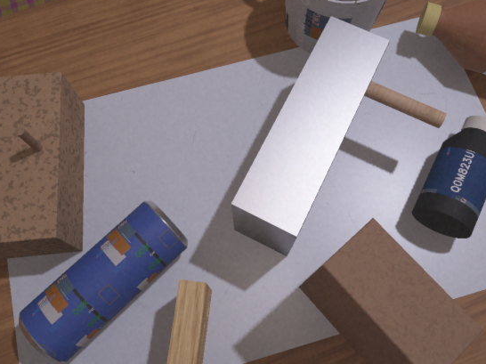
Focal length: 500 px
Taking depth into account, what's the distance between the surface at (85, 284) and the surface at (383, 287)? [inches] 8.6
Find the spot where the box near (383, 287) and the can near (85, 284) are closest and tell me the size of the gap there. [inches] 3.8
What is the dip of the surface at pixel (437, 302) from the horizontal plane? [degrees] 0
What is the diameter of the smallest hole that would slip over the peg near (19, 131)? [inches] 0.3
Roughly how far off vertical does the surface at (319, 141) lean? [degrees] 90
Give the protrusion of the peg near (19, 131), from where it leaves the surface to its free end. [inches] 1.4
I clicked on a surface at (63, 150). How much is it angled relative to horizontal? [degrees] 90
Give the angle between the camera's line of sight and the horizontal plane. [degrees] 73
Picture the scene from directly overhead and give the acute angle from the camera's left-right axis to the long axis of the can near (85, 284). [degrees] 44
